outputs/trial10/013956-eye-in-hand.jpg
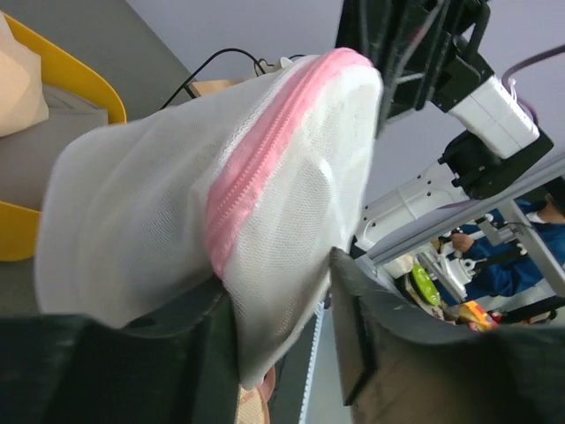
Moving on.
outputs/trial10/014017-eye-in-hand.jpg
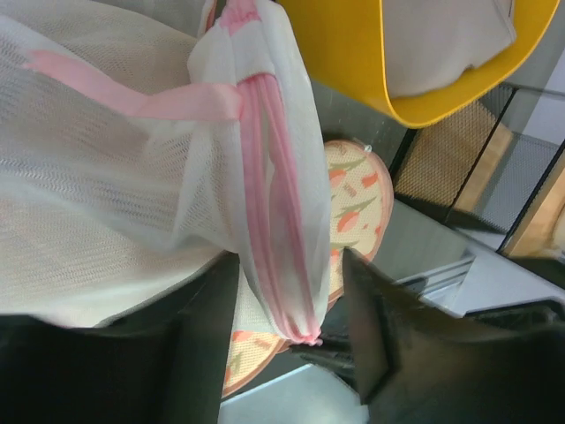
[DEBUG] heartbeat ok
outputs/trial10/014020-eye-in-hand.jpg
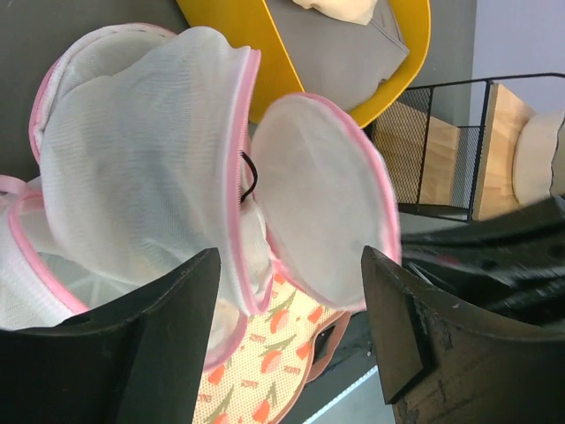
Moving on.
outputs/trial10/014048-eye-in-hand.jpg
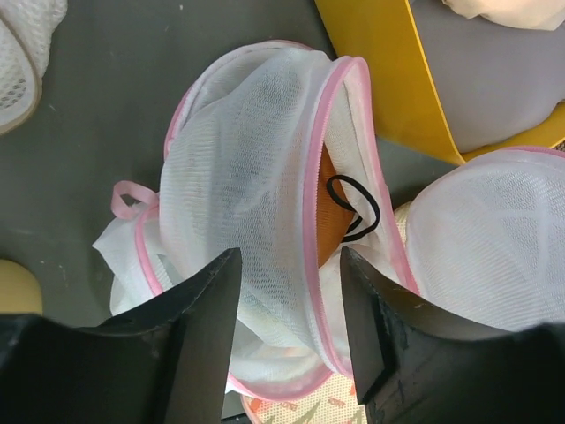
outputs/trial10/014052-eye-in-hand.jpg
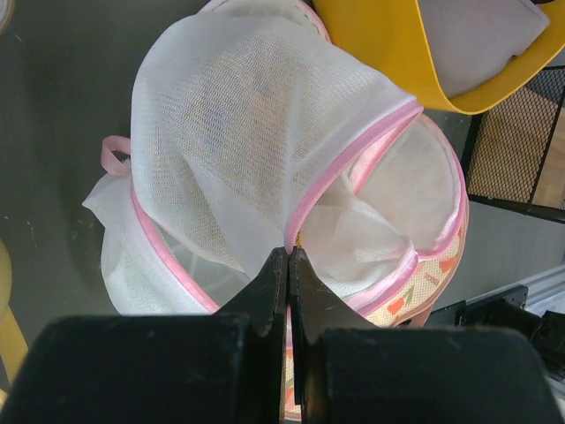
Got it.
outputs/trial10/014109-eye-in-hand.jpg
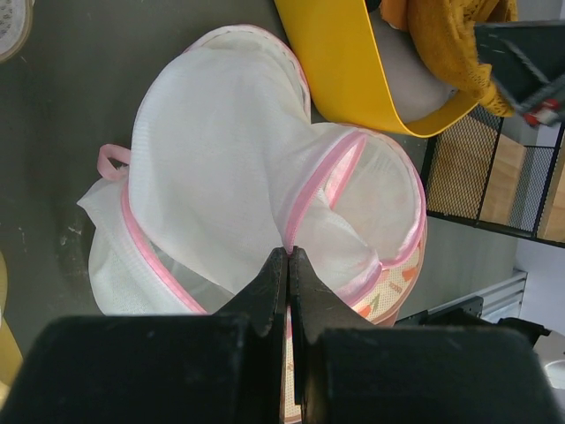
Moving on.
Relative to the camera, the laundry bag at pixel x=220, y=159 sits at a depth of 6.9 inches.
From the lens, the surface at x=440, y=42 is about 10.9 inches away.
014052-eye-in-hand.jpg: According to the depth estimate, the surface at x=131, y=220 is 7.5 inches from the camera.
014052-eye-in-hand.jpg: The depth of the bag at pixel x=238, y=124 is 6.3 inches.
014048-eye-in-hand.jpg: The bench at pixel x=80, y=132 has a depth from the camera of 9.5 inches.
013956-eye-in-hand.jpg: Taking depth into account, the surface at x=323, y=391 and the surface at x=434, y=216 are 18.7 inches apart.
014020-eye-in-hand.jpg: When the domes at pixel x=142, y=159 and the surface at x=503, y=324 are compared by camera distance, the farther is the domes at pixel x=142, y=159.
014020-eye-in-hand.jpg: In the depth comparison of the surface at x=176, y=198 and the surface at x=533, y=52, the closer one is the surface at x=176, y=198.
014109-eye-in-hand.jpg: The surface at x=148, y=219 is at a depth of 7.6 inches.
